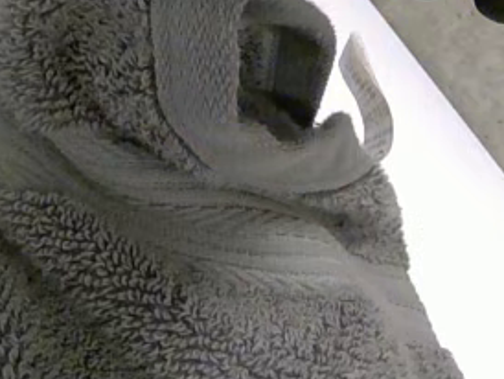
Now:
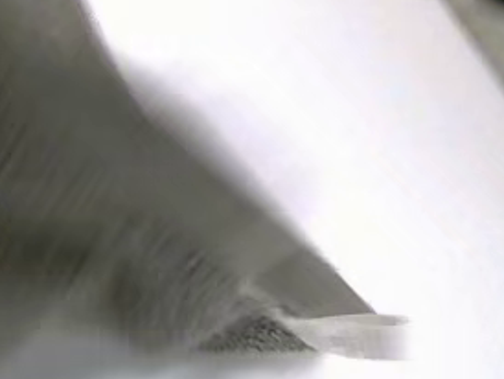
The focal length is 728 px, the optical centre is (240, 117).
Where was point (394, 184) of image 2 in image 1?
out of view
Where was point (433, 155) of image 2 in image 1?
out of view
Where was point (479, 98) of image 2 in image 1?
out of view
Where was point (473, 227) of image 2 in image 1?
out of view
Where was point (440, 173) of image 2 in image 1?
out of view
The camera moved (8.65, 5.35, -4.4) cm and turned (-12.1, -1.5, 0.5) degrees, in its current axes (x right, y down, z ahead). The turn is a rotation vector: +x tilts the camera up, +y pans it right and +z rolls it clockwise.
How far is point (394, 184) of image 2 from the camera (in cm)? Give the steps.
Match in image 1: out of view, so can't triangulate
Estimated depth ≈ 48.4 cm
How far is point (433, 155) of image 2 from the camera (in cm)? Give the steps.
Match in image 1: out of view, so can't triangulate
Estimated depth ≈ 53.2 cm
